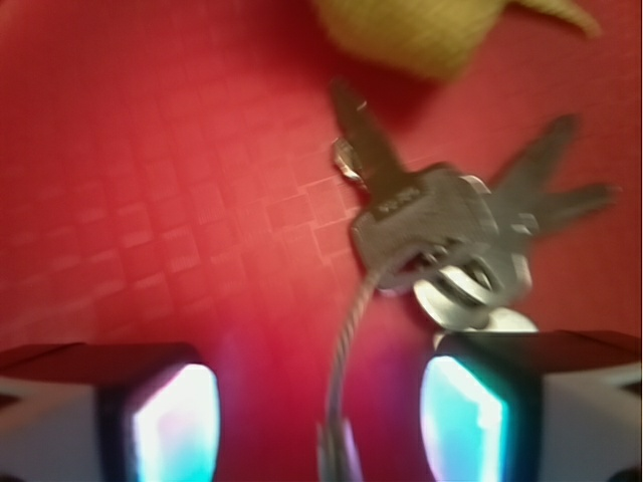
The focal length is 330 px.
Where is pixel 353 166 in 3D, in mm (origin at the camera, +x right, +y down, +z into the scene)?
(10, -17, 71)

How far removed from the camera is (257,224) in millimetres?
70

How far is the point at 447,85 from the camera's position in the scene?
79 millimetres

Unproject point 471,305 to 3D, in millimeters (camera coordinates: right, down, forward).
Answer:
(32, 12, 63)

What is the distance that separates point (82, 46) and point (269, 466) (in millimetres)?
103

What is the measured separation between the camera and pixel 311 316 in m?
0.07

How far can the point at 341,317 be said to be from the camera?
0.222 feet

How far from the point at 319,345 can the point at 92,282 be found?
0.155ft

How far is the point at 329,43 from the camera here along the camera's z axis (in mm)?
78

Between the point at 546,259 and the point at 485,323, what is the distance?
0.03 m

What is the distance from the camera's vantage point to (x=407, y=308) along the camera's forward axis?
69mm

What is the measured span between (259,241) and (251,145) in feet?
0.07

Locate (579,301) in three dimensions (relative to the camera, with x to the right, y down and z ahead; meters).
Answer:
(0.064, 0.013, 0.072)

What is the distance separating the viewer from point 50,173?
0.222ft

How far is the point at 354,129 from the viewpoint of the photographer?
0.07 metres

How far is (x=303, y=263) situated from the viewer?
0.07m

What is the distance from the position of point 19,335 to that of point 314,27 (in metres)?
0.10

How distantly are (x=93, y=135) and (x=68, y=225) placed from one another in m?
0.02
